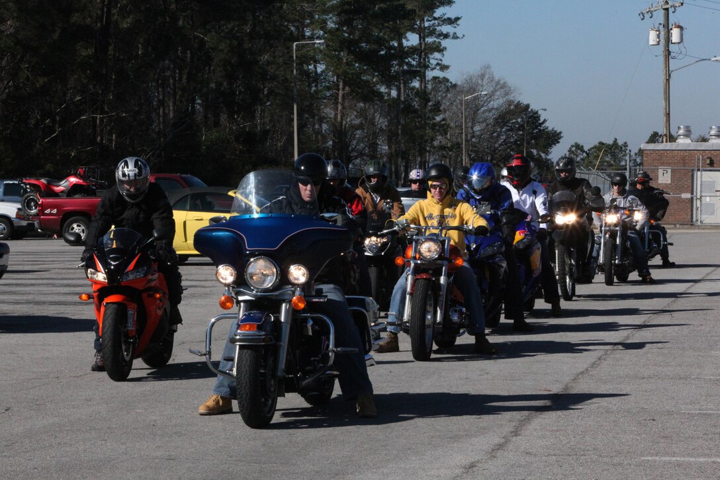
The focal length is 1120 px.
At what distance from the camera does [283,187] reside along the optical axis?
681 cm

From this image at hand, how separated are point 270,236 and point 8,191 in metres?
29.7

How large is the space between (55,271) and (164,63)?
115ft

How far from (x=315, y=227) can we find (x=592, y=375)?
124 inches

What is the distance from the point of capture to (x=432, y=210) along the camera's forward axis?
991 cm

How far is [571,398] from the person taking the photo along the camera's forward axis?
24.4ft

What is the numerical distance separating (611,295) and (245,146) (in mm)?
42176

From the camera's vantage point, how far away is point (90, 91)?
47.8 m

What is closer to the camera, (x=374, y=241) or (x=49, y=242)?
(x=374, y=241)

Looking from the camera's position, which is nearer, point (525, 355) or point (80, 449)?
point (80, 449)

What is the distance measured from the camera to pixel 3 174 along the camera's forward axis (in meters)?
42.3

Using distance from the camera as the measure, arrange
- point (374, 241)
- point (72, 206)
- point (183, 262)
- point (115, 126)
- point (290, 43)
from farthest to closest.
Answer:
1. point (290, 43)
2. point (115, 126)
3. point (72, 206)
4. point (183, 262)
5. point (374, 241)

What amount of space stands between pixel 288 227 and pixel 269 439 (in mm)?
1191

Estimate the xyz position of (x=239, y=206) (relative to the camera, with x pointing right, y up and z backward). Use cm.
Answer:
(-74, 21, -685)

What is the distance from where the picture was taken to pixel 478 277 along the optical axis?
10914mm

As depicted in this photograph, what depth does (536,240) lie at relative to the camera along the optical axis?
1261cm

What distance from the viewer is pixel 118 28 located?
5069 cm

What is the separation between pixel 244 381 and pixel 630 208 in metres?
13.6

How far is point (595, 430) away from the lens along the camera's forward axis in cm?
637

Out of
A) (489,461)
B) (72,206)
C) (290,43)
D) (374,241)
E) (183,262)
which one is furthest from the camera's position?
(290,43)

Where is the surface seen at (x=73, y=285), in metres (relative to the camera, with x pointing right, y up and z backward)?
(-4.52, -0.72, -17.66)

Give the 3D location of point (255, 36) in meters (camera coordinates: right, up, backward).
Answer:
(-5.30, 10.33, -56.81)
